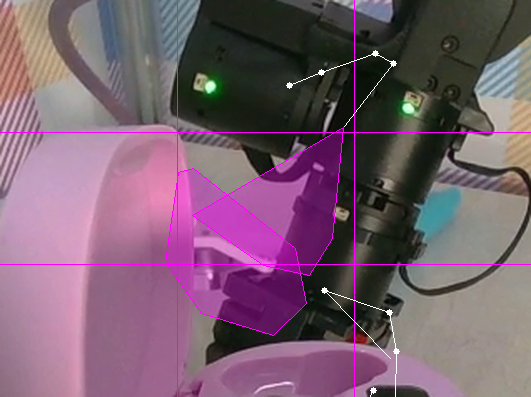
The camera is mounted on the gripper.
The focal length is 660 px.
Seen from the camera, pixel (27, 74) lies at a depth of 74.1cm.
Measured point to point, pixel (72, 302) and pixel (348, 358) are 5.7cm apart.
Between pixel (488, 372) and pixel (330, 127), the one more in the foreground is pixel (330, 127).
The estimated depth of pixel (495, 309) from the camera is 47.3cm.
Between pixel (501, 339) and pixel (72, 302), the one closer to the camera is pixel (72, 302).
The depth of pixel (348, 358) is 9.8cm.
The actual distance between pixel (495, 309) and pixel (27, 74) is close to 54.7cm.
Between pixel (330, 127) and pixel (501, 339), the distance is 22.9cm.
